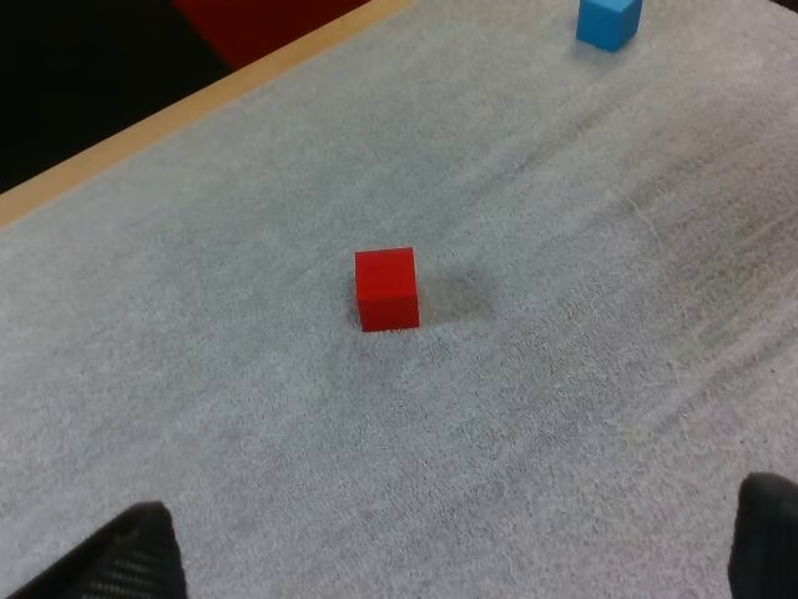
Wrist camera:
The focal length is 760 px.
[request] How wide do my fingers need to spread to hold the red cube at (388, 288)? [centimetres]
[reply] 3.8 centimetres
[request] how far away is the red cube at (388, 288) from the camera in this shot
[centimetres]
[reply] 46.5 centimetres
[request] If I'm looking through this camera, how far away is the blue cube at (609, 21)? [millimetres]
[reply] 618 millimetres
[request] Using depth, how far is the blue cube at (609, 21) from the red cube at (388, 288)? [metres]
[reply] 0.319 metres
